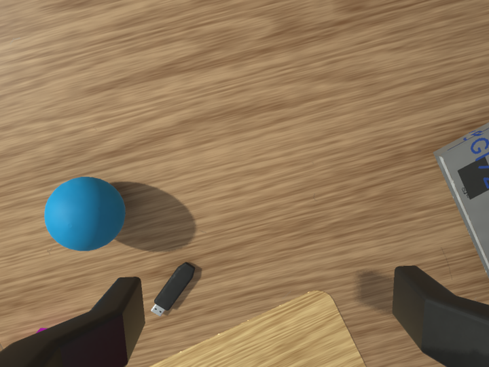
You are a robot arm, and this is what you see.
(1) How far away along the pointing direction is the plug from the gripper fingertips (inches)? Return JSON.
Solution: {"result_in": 3.5}
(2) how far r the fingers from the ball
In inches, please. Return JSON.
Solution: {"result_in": 4.3}
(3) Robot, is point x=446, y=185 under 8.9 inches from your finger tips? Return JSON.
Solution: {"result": true}
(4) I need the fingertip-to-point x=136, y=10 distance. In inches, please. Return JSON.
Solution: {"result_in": 6.8}
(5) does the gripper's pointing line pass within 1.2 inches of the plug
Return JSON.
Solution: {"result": false}
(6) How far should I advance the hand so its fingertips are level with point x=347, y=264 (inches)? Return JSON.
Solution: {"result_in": 3.8}
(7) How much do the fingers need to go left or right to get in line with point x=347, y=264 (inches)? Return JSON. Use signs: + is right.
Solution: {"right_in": 2.5}
